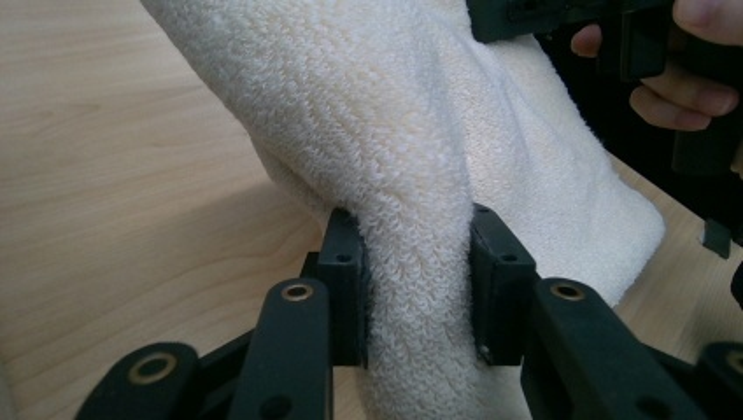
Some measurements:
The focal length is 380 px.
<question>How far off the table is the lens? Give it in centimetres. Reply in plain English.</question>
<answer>The camera is at 19 cm.</answer>
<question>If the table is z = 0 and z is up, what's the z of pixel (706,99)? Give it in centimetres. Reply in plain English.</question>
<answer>Its height is 12 cm.</answer>
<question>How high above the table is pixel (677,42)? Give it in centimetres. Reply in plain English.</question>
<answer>It's 14 cm up.</answer>
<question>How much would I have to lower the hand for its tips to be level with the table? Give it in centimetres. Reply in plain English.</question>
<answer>The tips are 10 cm up.</answer>
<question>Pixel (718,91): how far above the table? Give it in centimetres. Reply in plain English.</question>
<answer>Its height is 13 cm.</answer>
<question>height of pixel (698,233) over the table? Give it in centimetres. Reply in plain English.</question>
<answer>Its height is 0 cm.</answer>
